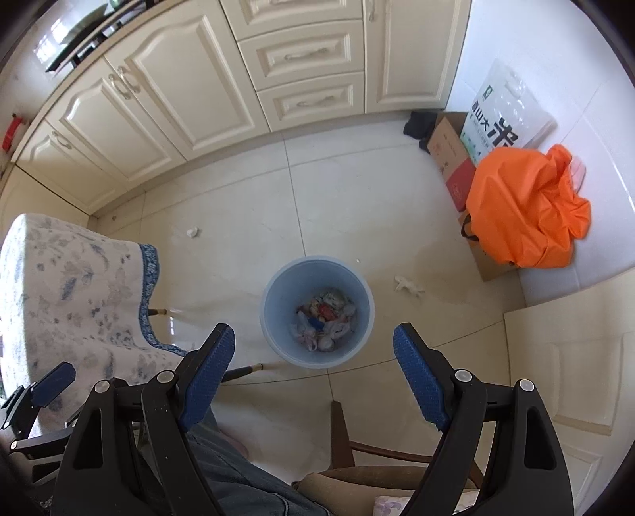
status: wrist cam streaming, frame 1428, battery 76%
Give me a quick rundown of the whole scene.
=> It's a view looking down at a tiled kitchen floor with cream cabinets along the back and a light blue bin of trash in the middle. A cloth-covered table is on the left, and cardboard with an orange bag and a white plastic bag sits against the wall on the right. Small white scraps lie on the floor, and two black gripper arms with blue pads reach in from the bottom.
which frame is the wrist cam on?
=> The wrist cam is on frame 1428.
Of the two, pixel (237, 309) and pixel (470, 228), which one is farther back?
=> pixel (237, 309)
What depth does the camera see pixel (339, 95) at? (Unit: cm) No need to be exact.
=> ~78 centimeters
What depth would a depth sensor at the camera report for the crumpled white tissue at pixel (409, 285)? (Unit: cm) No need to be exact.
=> ~71 centimeters
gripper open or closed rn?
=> Open
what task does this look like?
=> Probably picking up floor litter into the bin
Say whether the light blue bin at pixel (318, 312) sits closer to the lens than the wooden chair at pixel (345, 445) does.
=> nope
